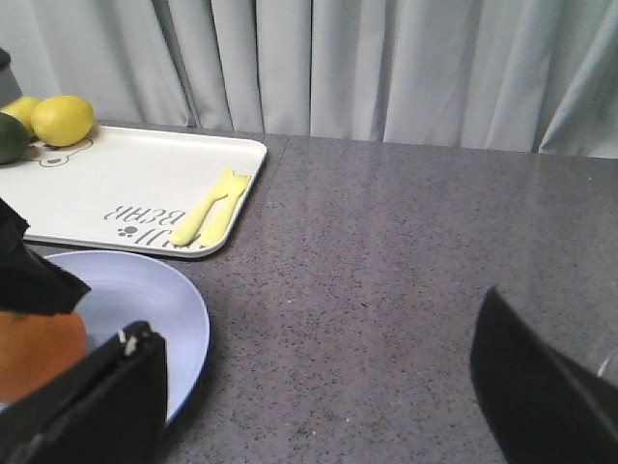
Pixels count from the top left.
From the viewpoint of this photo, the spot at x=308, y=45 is 0.664 m away.
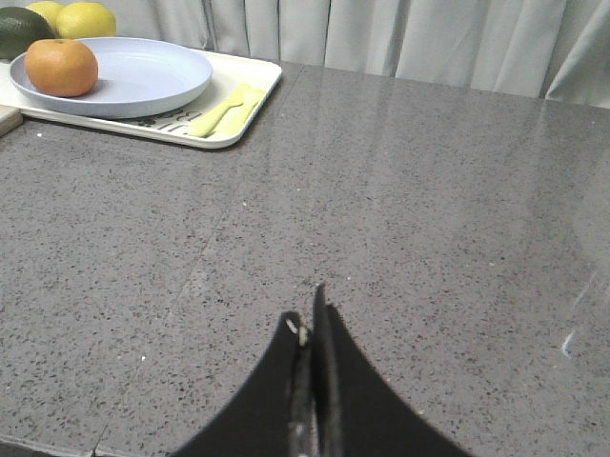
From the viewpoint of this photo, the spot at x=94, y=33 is 0.662 m away.
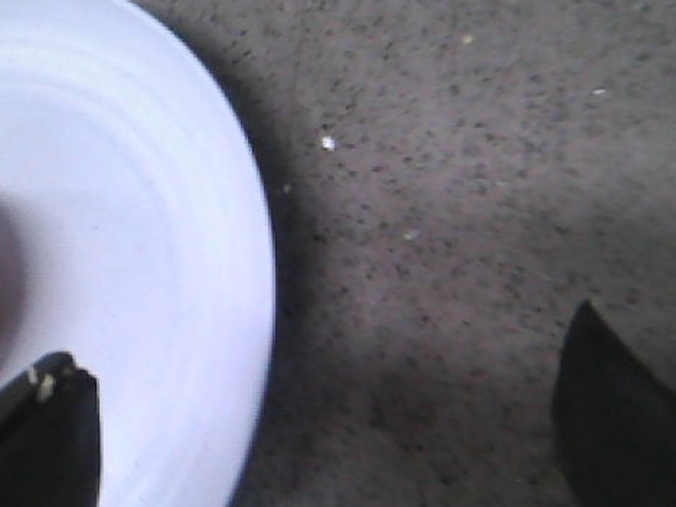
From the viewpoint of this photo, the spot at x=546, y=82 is 0.223 m away.
